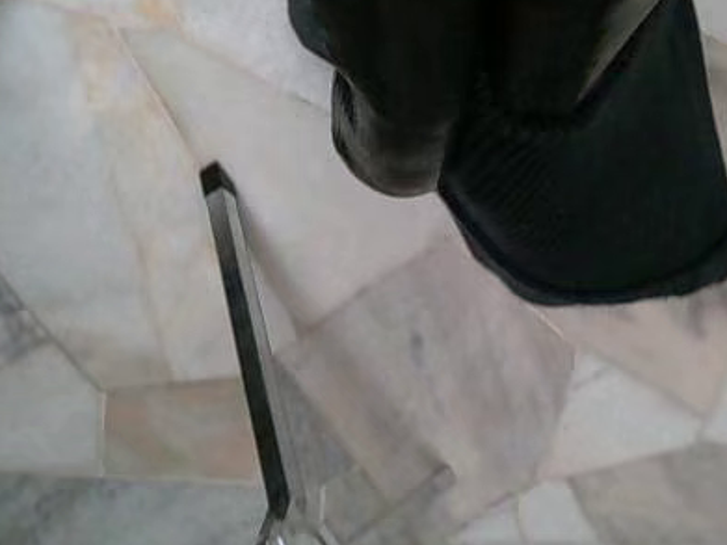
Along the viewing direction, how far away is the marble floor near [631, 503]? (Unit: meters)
0.806
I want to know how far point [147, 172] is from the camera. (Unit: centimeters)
69.2
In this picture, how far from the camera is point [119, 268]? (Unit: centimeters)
72.9
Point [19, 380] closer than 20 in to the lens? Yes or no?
no
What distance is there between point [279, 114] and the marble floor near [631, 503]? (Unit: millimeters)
559
